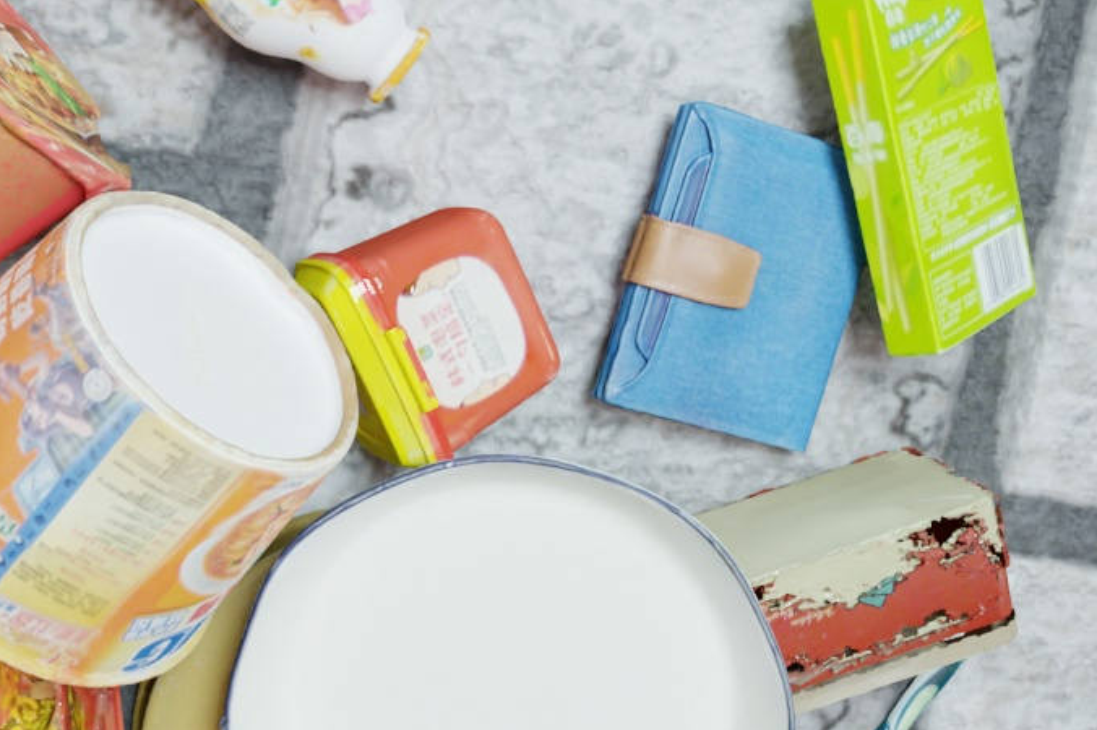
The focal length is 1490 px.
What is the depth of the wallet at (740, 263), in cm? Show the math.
Opposite edges: (791, 130), (693, 426)
Real size ≈ 13.1 cm
Size in pixels = √((791 − 693)² + (426 − 130)²) = 312 px
Depth = focal length × real size ÷ size in pixels = 1490 × 13.1 ÷ 312 = 62.6 cm
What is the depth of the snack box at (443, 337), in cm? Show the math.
Opposite edges: (363, 240), (449, 460)
Real size ≈ 9.3 cm
Size in pixels = √((449 − 363)² + (460 − 240)²) = 236 px
Depth = focal length × real size ÷ size in pixels = 1490 × 9.3 ÷ 236 = 58.7 cm
